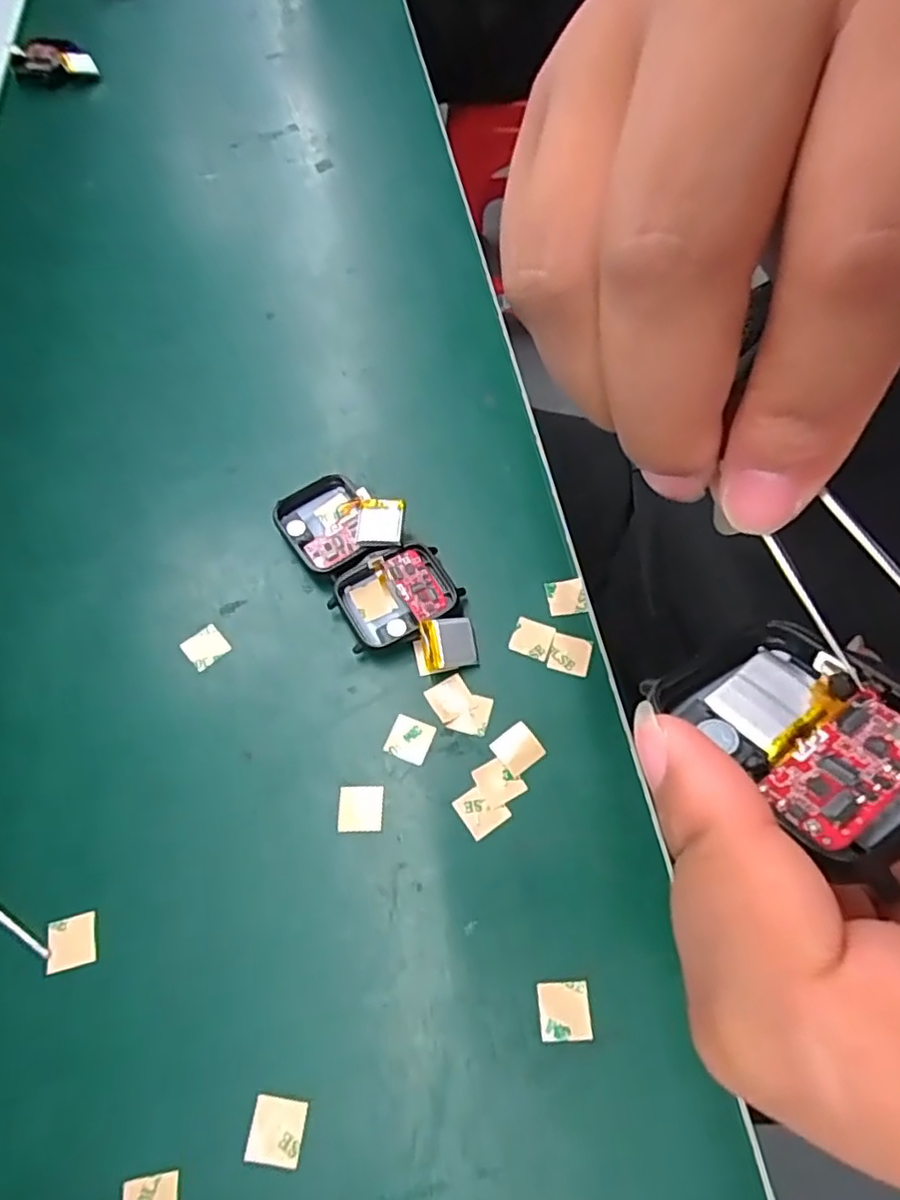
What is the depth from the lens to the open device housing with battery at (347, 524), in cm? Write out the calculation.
Edges: (289, 546), (402, 500)
True size parallel to the image plane ~ 5.2 cm
Size in the image = sqrt((402 - 289)**2 + (546 - 500)**2) = 122 px
Focal length ~ 660 px
Distance = focal length * true size / size in the image = 660 * 5.2 / 122 = 28.1 cm
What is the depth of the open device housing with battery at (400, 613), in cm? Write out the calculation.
Edges: (328, 605), (463, 605)
True size parallel to the image plane ~ 5.3 cm
Size in the image = 463 - 328 = 135 px
Distance = focal length * true size / size in the image = 660 * 5.3 / 135 = 25.9 cm
